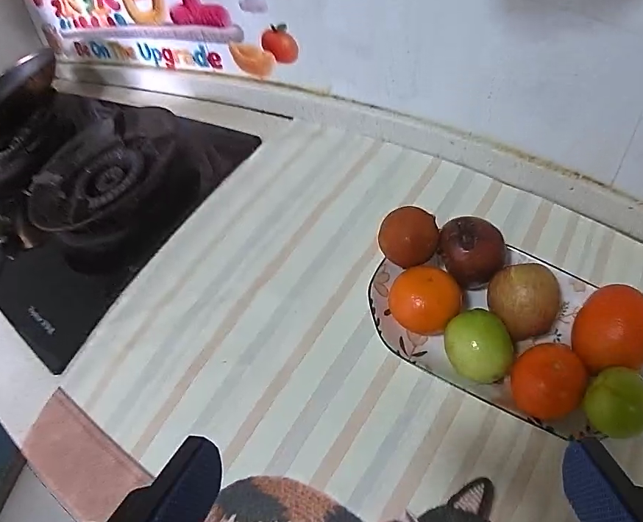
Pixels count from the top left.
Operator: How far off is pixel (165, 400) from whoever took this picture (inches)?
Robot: 16 in
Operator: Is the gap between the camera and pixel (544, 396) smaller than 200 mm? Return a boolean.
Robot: False
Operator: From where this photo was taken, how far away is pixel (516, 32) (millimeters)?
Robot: 370 mm
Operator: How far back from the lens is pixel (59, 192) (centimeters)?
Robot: 58 cm
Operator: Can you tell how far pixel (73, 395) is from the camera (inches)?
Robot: 17 in
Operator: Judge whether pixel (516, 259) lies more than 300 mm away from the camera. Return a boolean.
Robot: True
